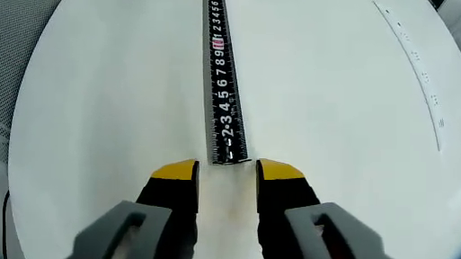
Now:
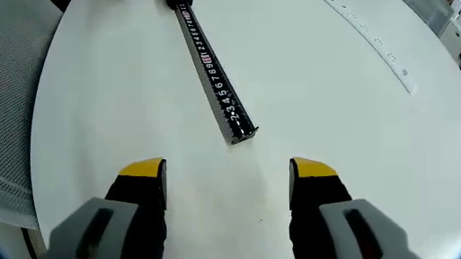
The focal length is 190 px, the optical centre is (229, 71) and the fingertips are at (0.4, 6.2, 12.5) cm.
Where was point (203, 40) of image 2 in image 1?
[223, 18]
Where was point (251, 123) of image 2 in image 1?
[244, 148]
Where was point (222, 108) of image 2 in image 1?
[215, 116]
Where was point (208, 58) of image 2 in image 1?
[222, 42]
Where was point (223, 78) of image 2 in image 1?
[230, 75]
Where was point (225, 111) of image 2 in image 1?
[217, 121]
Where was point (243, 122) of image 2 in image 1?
[236, 143]
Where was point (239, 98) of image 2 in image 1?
[241, 107]
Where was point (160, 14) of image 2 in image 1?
out of view
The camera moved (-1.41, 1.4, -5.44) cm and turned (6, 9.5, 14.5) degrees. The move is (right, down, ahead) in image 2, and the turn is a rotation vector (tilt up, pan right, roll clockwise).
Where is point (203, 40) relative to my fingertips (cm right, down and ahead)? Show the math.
Match in image 1: (223, 18)
Lens distortion: small
Without the rotation = (223, 18) rotated by (-6, -9.5, -14.5) degrees = (181, 45)
Disparity in x = 181 - 203 = -22 px
Pixels from centre = 181 - 229 = -48 px
Depth = (focal length * move right - pixels from centre * move ahead) / disparity = (190 * (-1.41) - (-48) * (-5.44)) / (-22) = (-267.9 - 261.12) / (-22) = -529.02 / (-22) = 24.0 cm
Right of the camera = (x - centre x) * depth / focal length = (203 - 229) * 24.0 / 190 = -3.3 cm
Down from the camera = (y - centre y) * depth / focal length = (40 - 71) * 24.0 / 190 = -3.9 cm
Offset = (right, down, depth) - fingertips = (-3.3, -3.9, 24.0) - (0.4, 6.2, 12.5) = (-3.7, -10.1, 11.5) cm
Between the fingers? no
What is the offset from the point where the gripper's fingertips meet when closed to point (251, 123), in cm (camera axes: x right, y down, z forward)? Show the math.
Match in image 1: (244, 148)
Lens distortion: small
Without the rotation = (244, 148) rotated by (-6, -9.5, -14.5) degrees = (235, 169)
Disparity in y = 169 - 123 = 46 px
Pixels from centre = 169 - 71 = 98 px
Depth = (focal length * move down - pixels from centre * move ahead) / disparity = (190 * 1.4 - 98 * (-5.44)) / 46 = (266 - (-533.12)) / 46 = 799.12 / 46 = 17.4 cm
Right of the camera = (x - centre x) * depth / focal length = (251 - 229) * 17.4 / 190 = 2.0 cm
Down from the camera = (y - centre y) * depth / focal length = (123 - 71) * 17.4 / 190 = 4.8 cm
Offset = (right, down, depth) - fingertips = (2.0, 4.8, 17.4) - (0.4, 6.2, 12.5) = (1.6, -1.4, 4.9) cm
Between the fingers? no
